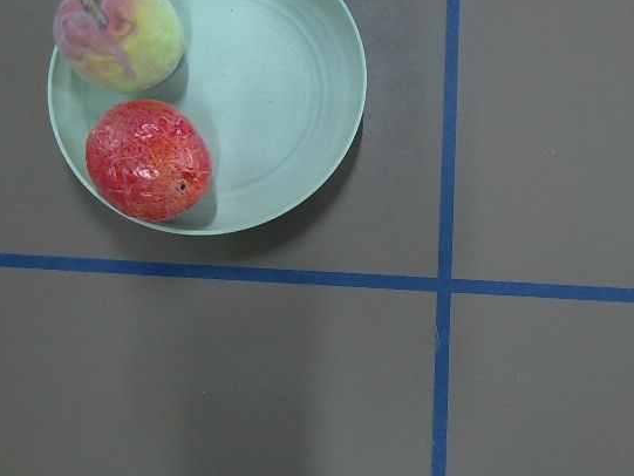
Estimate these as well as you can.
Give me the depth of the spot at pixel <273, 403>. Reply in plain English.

The scene depth at the spot at pixel <273, 403> is 0.386 meters.

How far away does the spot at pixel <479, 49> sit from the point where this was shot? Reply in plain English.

The spot at pixel <479, 49> appears at a camera distance of 0.418 meters.

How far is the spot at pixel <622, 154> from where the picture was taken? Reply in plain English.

The distance between the lens and the spot at pixel <622, 154> is 0.402 meters.

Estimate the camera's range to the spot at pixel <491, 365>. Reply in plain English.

In this image, the depth of the spot at pixel <491, 365> is roughly 0.384 meters.

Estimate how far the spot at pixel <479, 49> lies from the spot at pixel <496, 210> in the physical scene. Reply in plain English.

A straight line from the spot at pixel <496, 210> to the spot at pixel <479, 49> would be 0.128 meters long.

